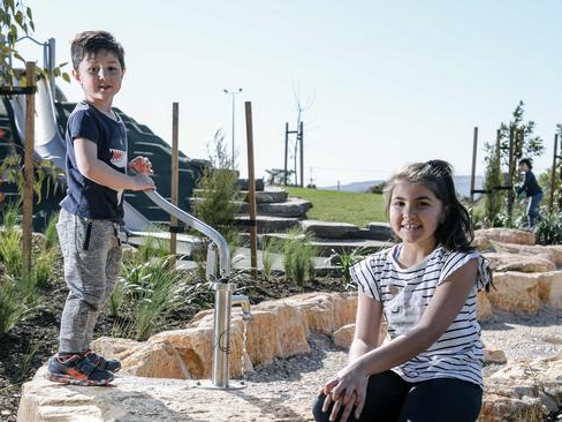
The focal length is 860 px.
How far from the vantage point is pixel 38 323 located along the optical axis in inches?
201

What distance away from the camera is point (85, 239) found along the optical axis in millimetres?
3085

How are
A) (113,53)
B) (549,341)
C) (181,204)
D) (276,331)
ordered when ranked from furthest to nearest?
1. (181,204)
2. (549,341)
3. (276,331)
4. (113,53)

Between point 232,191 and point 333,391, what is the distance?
530cm

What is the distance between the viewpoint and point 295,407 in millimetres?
2755

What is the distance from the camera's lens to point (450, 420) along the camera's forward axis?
7.09 ft

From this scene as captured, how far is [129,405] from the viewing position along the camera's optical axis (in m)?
2.76

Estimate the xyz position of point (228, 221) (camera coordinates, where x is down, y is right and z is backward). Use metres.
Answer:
(0.09, -0.45, -7.38)

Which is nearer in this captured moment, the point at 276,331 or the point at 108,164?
the point at 108,164

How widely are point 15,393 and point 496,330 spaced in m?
4.40

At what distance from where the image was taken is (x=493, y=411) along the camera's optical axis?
2.96 m

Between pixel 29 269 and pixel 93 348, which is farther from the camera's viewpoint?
pixel 29 269

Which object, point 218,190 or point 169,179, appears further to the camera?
point 169,179

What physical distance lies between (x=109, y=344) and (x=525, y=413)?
2.08 m

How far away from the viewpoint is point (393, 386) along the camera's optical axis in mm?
2280

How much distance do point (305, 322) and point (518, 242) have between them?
6641 millimetres

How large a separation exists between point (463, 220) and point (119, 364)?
150 cm

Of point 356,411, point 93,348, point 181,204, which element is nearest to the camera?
point 356,411

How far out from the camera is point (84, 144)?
3026 mm

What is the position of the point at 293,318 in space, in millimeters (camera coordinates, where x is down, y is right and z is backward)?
(674, 76, -5412)

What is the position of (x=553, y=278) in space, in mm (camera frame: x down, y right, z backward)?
(642, 2595, -8277)

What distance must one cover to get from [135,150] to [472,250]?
38.5ft

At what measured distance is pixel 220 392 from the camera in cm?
294
